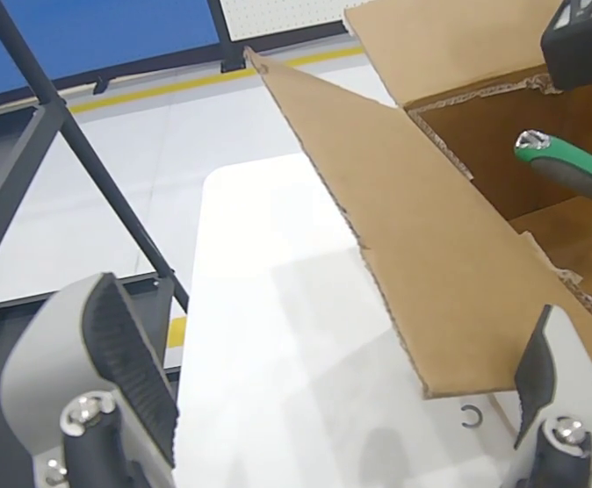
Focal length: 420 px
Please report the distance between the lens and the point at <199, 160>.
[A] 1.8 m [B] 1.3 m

[A] 1.8 m

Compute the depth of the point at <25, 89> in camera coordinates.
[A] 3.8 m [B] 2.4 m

[B] 2.4 m

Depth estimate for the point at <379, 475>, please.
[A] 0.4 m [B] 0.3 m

[B] 0.3 m

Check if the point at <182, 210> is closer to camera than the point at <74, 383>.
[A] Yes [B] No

[B] No

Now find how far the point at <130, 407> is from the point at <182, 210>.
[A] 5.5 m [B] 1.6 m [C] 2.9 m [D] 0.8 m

[B] 1.6 m

